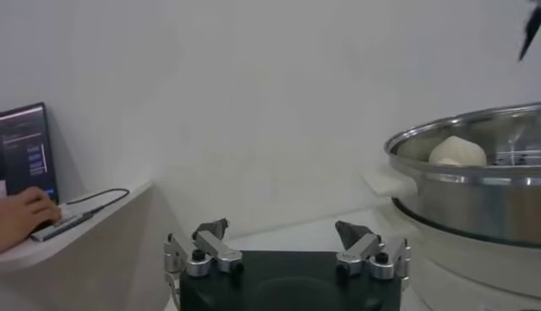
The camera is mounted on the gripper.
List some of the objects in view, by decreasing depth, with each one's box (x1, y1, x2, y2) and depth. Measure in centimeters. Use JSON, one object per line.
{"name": "laptop", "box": [0, 102, 58, 203], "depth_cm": 68.2}
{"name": "white steamed bun", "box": [429, 136, 487, 166], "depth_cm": 40.5}
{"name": "metal steamer pot", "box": [385, 103, 541, 248], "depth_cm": 23.3}

